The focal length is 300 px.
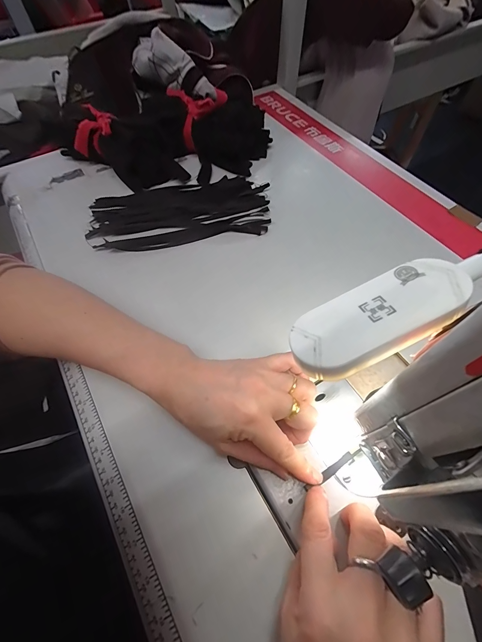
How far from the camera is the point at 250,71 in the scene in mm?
587

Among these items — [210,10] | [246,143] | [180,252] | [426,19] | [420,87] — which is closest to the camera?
[180,252]

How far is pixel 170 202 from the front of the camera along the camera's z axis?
1.293ft

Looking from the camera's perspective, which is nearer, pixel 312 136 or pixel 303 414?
pixel 303 414

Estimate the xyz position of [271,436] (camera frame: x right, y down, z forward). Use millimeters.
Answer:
(22, 84, 214)

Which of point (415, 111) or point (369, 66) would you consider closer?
point (369, 66)

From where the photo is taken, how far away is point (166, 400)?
234mm

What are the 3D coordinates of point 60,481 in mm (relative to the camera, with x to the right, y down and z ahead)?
(-216, 193, 356)

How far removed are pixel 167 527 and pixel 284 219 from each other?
0.358 meters

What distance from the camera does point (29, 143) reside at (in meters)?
0.617

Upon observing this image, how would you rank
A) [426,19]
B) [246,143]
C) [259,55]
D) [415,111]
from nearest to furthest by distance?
[246,143], [259,55], [426,19], [415,111]

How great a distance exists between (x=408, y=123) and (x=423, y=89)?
39.4 cm

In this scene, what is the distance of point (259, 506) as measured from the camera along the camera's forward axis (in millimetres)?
230

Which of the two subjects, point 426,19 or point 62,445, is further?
point 426,19

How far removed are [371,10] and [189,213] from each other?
529 mm

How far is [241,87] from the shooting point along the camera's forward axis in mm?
425

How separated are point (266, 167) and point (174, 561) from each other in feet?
1.594

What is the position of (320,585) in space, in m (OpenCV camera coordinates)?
(0.044, 0.149, 0.167)

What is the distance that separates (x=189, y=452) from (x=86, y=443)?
0.328 ft

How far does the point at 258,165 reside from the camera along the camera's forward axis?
0.462m

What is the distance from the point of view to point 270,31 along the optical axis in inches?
21.46

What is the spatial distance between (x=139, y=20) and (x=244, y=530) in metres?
0.752

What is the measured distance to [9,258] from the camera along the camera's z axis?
0.824ft
